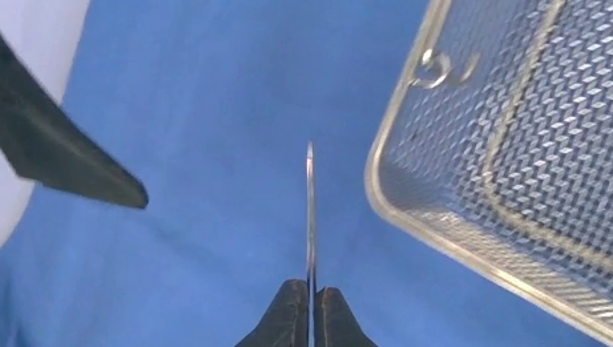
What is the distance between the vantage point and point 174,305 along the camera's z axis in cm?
50.2

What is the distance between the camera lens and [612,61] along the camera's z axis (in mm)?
277

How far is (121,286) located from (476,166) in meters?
0.399

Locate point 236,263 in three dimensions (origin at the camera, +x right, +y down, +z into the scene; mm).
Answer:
(-55, 72, 452)

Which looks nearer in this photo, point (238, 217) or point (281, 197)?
point (281, 197)

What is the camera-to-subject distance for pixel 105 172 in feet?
0.820

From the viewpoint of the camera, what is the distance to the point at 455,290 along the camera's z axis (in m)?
0.312

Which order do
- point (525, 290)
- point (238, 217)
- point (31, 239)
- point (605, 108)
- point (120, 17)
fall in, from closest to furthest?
point (525, 290), point (605, 108), point (238, 217), point (120, 17), point (31, 239)

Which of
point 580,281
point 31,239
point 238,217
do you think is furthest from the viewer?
point 31,239

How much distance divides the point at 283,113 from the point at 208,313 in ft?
0.568

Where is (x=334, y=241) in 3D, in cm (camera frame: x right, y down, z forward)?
(1.9, 4.6, 38.2)

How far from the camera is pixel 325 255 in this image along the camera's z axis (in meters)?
0.385

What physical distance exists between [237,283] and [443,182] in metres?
0.200

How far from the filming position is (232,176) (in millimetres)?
476

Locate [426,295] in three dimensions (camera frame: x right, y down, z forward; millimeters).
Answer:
(69, 70, 324)

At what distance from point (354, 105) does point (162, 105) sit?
0.251 m

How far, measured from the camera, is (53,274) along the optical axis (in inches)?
27.55

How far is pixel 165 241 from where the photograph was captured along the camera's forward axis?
20.90 inches

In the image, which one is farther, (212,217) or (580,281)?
(212,217)

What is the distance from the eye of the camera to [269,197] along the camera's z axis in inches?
17.20

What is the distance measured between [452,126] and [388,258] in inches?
3.54

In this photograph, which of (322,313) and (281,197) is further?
(281,197)

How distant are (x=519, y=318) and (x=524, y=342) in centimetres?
1.2
